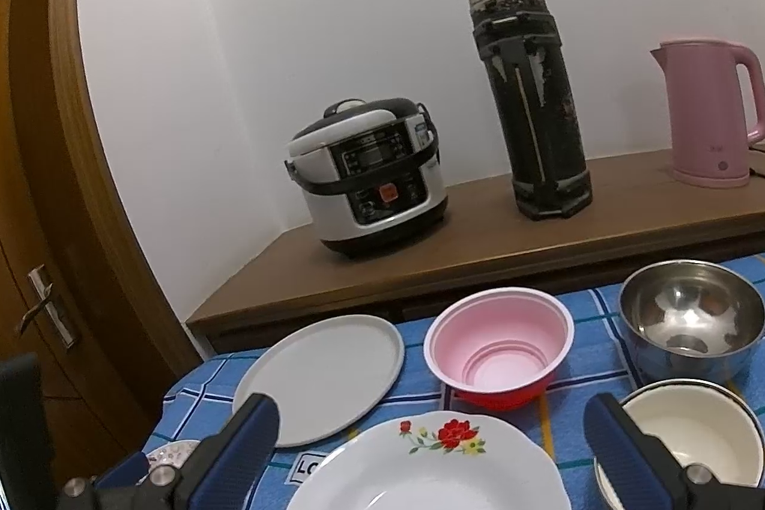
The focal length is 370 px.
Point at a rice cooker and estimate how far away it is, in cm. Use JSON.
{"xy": [365, 164], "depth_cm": 44.9}
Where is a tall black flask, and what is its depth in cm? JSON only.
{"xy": [515, 29], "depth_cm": 34.4}
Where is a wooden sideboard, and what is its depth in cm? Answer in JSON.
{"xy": [642, 218], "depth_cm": 39.7}
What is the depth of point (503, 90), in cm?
41.1
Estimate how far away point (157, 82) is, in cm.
46.4
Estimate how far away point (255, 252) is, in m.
0.75
